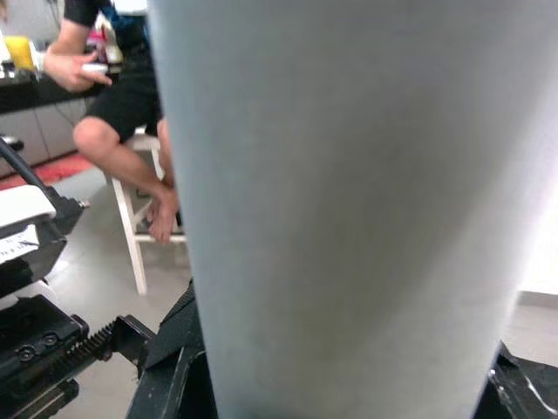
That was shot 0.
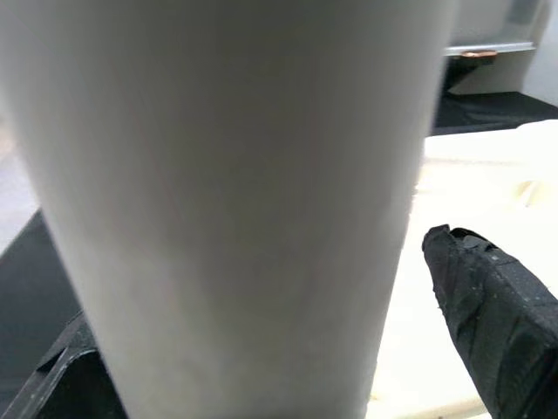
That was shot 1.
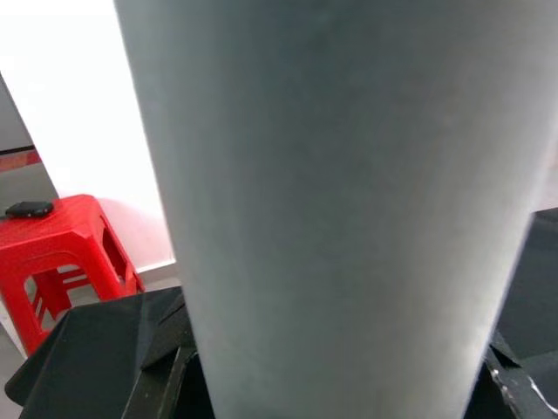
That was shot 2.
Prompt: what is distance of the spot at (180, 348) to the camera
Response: 6.6 cm.

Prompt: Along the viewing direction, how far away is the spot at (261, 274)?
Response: 5.0 cm.

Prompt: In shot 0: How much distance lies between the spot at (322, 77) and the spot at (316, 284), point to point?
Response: 2.6 cm.

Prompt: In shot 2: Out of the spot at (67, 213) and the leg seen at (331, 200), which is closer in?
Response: The leg seen at (331, 200).

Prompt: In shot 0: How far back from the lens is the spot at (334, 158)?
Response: 4.1 cm.

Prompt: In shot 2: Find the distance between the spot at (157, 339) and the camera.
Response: 7.0 cm.

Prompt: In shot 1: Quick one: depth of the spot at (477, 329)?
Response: 7.4 cm.

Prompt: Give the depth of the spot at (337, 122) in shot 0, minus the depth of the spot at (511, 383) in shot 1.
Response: -2.5 cm.

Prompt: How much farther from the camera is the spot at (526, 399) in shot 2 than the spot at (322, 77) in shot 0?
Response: 2.2 cm.

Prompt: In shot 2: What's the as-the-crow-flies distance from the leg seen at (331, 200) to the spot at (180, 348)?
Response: 4.3 cm.

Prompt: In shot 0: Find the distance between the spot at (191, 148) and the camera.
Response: 4.7 cm.

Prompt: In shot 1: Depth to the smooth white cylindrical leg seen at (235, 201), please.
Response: 4.7 cm.

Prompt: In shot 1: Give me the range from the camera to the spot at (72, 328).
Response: 6.8 cm.

